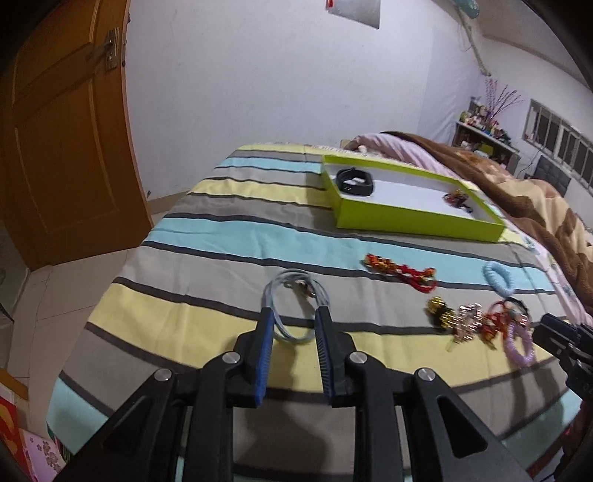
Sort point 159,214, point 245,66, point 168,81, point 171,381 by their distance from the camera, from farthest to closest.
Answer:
point 159,214 → point 245,66 → point 168,81 → point 171,381

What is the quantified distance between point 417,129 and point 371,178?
1811 millimetres

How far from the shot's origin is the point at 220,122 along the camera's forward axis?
1015 millimetres

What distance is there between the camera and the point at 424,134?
1573 mm

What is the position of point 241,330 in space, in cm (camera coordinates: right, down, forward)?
(-3.3, 4.9, 14.0)

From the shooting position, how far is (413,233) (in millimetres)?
233

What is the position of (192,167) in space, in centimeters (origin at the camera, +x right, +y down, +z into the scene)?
(-55.6, -48.7, 111.1)

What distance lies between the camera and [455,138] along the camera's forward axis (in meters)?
1.720

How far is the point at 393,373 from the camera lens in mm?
71

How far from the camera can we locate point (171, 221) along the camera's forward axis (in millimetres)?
222

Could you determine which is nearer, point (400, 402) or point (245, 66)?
point (400, 402)

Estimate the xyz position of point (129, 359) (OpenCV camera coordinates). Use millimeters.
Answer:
(-108, 69, 111)

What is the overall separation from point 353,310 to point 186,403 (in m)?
0.127

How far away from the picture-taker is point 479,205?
287mm

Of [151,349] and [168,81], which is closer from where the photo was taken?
[151,349]

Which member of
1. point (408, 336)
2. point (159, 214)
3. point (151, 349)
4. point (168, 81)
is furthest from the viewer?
point (159, 214)

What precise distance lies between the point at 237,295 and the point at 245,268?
2.7cm

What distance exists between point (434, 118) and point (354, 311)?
7.250ft

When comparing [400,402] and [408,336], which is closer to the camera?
[400,402]

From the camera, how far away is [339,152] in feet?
1.424

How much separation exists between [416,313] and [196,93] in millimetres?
1247

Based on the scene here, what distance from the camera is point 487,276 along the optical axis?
0.189 m

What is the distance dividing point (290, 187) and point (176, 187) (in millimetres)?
1117
